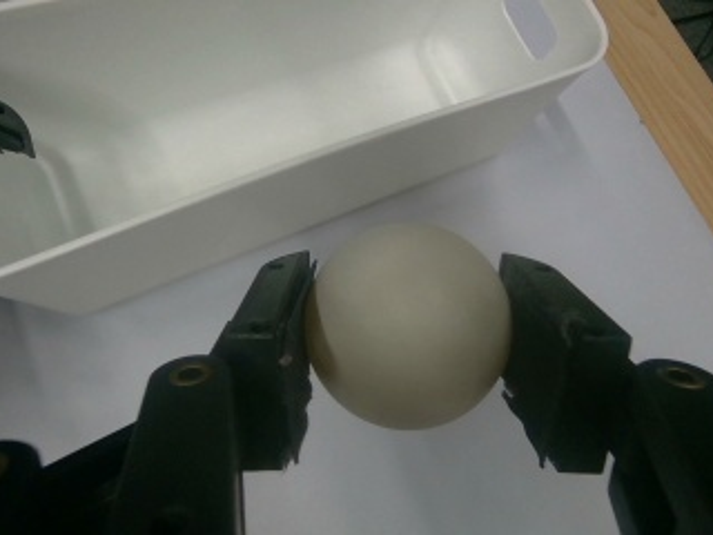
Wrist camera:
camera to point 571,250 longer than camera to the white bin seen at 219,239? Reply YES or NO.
YES
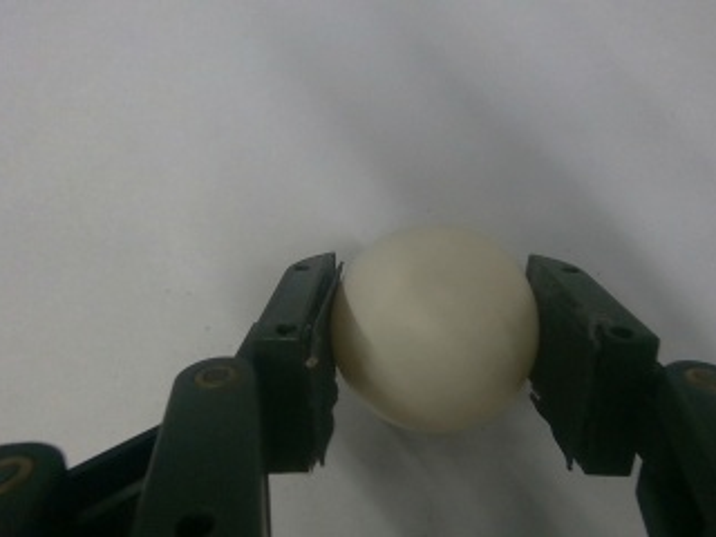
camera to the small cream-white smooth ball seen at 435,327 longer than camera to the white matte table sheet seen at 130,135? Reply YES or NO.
NO
